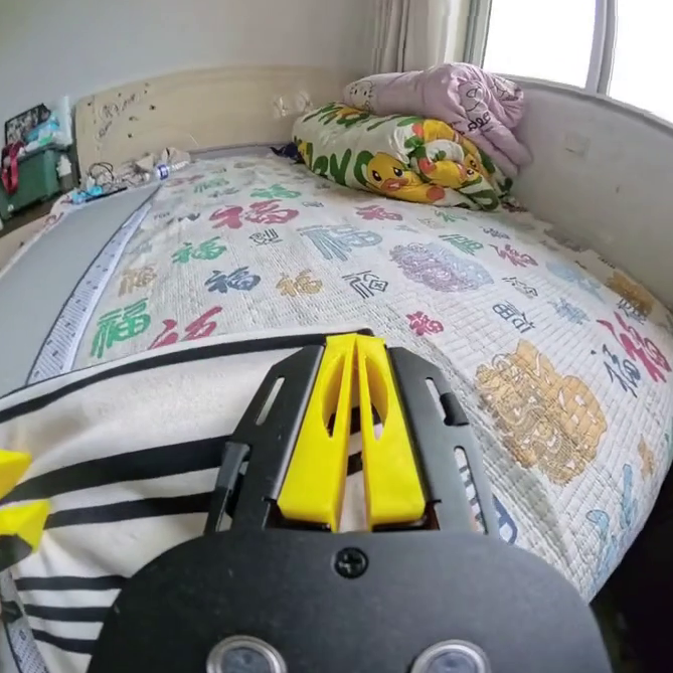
From the viewpoint of this photo, the surface at (397, 89) is 31 inches away.
Along the optical axis, the surface at (168, 169) is offset behind the surface at (500, 147) by 10 inches.
Out of the surface at (155, 344) and the surface at (339, 220), closest to the camera is the surface at (155, 344).
From where the picture was taken, the surface at (273, 262) is about 18 inches away.
The real-world distance between the surface at (273, 262) and the surface at (397, 89) is approximately 36 inches.
